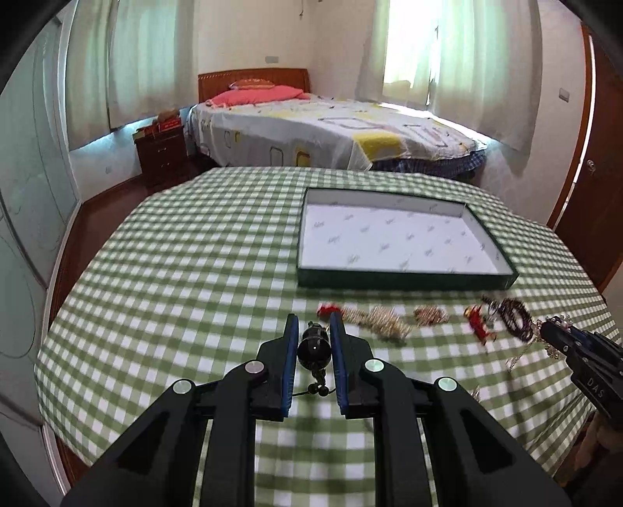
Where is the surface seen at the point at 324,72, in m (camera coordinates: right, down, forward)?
(0.108, -2.195, 2.148)

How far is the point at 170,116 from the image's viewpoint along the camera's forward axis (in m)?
1.536

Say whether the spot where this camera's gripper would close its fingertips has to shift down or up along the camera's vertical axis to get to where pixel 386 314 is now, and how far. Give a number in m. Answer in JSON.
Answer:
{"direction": "down", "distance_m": 0.021}

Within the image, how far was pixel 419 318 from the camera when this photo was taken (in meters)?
0.252

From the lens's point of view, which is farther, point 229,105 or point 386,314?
point 229,105

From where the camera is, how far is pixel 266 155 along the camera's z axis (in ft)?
3.243

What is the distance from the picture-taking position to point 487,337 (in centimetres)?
23.0

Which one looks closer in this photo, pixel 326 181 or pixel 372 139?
pixel 326 181

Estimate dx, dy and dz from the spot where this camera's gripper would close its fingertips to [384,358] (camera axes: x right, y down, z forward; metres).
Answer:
(0.070, 0.063, 0.089)

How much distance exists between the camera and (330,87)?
2.202m

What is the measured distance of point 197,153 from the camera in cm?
203.1

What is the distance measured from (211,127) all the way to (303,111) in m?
0.777

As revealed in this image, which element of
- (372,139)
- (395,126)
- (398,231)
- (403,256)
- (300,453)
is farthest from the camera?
(395,126)

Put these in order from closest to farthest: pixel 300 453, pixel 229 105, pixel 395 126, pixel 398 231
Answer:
pixel 300 453, pixel 398 231, pixel 395 126, pixel 229 105

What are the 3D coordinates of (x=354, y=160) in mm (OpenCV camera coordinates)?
(117, -296, 651)

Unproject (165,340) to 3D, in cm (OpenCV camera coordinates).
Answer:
(-16.6, 8.8, 21.7)

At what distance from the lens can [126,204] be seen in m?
1.506

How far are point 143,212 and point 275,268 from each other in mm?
355

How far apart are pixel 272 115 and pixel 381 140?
1.805 ft

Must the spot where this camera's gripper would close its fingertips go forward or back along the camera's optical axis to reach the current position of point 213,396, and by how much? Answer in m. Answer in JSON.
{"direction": "back", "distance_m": 0.068}

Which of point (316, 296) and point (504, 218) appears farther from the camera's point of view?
point (504, 218)

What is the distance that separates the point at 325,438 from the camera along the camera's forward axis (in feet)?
0.525

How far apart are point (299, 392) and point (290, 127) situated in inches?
34.54

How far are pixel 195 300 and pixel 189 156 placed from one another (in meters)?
2.342

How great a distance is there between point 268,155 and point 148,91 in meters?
1.750

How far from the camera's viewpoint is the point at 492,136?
1208 millimetres

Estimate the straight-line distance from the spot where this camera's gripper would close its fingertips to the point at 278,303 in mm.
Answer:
144
